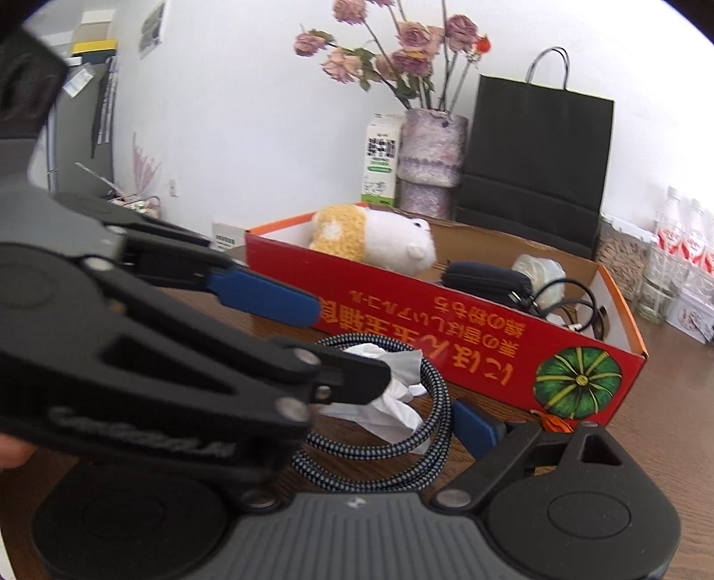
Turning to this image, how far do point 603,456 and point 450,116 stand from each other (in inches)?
23.85

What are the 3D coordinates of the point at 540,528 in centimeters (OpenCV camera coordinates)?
(3.1, 3.5, 4.2)

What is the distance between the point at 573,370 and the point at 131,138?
2295mm

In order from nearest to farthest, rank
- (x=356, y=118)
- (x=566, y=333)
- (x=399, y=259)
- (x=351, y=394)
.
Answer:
(x=351, y=394)
(x=566, y=333)
(x=399, y=259)
(x=356, y=118)

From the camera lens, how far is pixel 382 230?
0.968 feet

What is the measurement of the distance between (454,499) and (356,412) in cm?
7.9

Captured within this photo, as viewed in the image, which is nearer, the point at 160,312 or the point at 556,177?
the point at 160,312

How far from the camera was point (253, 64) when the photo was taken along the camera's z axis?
2.639 feet

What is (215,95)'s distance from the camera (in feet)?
3.11

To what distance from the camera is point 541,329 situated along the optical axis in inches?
6.95

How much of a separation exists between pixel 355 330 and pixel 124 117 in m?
2.35

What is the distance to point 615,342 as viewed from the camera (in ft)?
0.66

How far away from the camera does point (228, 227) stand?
3.818 feet

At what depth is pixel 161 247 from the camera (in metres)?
0.11

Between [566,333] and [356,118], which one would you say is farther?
[356,118]

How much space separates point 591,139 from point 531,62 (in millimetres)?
228

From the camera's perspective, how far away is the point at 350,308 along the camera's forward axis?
9.78 inches

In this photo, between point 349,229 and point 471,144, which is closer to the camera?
point 349,229

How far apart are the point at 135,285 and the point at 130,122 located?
227.3 centimetres

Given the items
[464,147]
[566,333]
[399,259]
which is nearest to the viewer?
[566,333]

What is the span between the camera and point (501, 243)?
14.78 inches

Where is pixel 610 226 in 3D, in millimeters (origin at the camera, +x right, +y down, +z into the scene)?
(414, -157, 411)

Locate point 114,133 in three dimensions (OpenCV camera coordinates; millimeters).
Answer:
(-1738, -1352, 1596)
